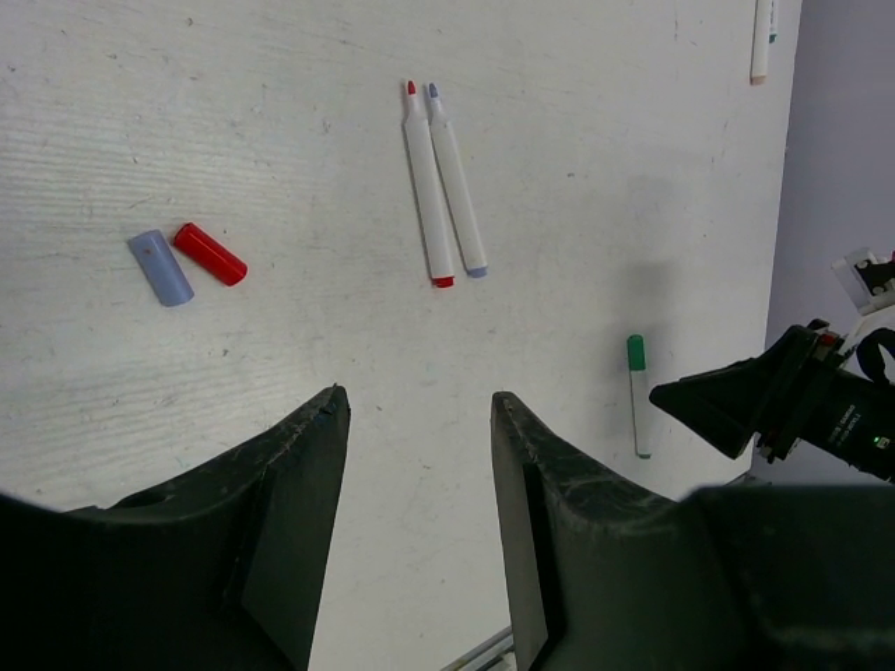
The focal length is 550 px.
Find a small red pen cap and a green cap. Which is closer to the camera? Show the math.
Small red pen cap: pixel (190, 238), depth ≈ 22.5 cm
Green cap: pixel (635, 343), depth ≈ 47.0 cm
Depths: 22.5 < 47.0
Closer to the camera: small red pen cap
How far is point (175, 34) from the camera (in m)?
0.218
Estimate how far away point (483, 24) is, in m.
0.318
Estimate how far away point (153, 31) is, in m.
0.213
